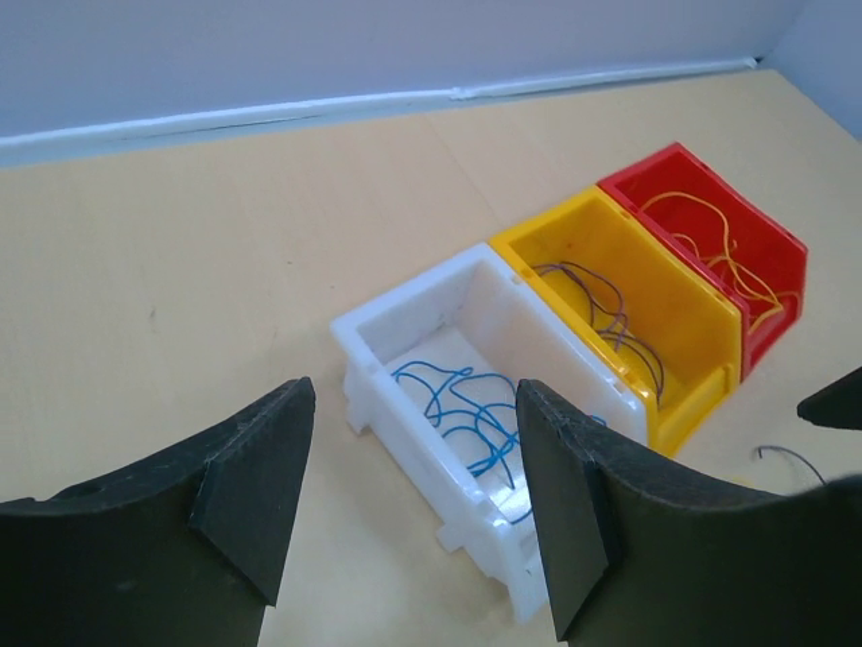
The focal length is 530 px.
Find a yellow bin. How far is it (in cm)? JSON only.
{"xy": [678, 313], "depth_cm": 37.9}
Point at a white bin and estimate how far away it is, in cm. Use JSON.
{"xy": [468, 313], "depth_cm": 36.5}
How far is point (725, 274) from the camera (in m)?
0.437
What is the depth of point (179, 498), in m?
0.075
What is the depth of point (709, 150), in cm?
60.8
